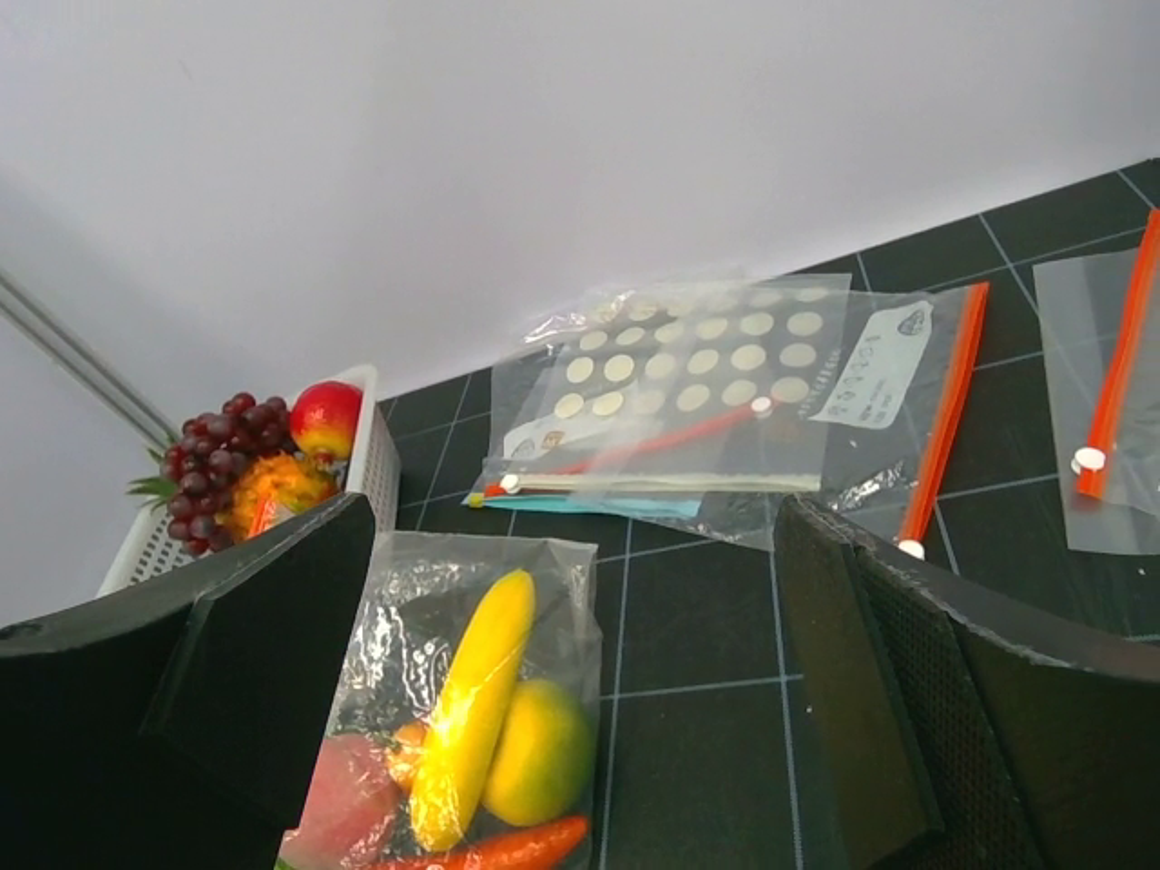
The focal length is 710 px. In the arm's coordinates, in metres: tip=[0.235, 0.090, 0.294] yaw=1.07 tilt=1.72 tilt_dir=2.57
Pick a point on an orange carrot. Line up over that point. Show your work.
Orange carrot: pixel (521, 843)
Going straight down, the gripper lands: below the image
Offset right in the image: about -0.148 m
Offset up in the image: about 0.035 m
Image right, in the arm's axes = (cos(yaw), sin(yaw)) = (cos(1.07), sin(1.07)) = (0.480, 0.877)
Image up, in the arm's axes = (-sin(yaw), cos(yaw)) = (-0.877, 0.480)
Move = offset right * image right + offset up * image up = -0.148 * (0.480, 0.877) + 0.035 * (-0.877, 0.480) = (-0.102, -0.113) m
Target = tip + move = (0.235, 0.090) + (-0.102, -0.113) = (0.133, -0.023) m
Distance to move = sqrt((-0.102)^2 + (-0.113)^2) = 0.152 m
Lined up before moving (within 0.02 m)? 0.152 >= 0.02, so no
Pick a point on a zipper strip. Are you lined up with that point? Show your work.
Zipper strip: pixel (912, 530)
Going straight down, the gripper lands: below the image
Offset right in the image: about 0.088 m
Offset up in the image: about 0.186 m
Image right, in the arm's axes = (cos(yaw), sin(yaw)) = (cos(1.07), sin(1.07)) = (0.480, 0.877)
Image up, in the arm's axes = (-sin(yaw), cos(yaw)) = (-0.877, 0.480)
Move = offset right * image right + offset up * image up = 0.088 * (0.480, 0.877) + 0.186 * (-0.877, 0.480) = (-0.121, 0.166) m
Target = tip + move = (0.235, 0.090) + (-0.121, 0.166) = (0.114, 0.256) m
Distance to move = sqrt((-0.121)^2 + 0.166^2) = 0.205 m
Lined up (within 0.02 m)? 0.205 >= 0.02, so no
